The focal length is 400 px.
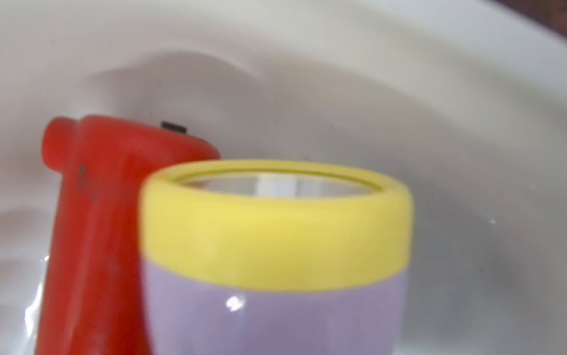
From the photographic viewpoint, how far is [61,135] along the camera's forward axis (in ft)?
0.282

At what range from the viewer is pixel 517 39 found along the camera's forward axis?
0.049 meters

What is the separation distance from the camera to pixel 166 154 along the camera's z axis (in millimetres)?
82

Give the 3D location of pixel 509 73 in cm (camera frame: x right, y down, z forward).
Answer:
(2.6, -1.1, 4.9)

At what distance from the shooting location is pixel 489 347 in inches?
4.48

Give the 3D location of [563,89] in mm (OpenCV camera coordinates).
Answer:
(32, -9, 49)

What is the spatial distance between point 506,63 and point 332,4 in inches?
0.84

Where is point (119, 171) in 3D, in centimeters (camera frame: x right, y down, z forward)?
(-3.4, -0.1, 8.1)

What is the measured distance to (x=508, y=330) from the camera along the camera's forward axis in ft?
0.370

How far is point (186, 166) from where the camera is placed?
8.2cm

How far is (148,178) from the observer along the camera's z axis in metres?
0.081

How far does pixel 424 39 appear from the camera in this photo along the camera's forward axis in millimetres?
50

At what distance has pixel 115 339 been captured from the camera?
0.267ft
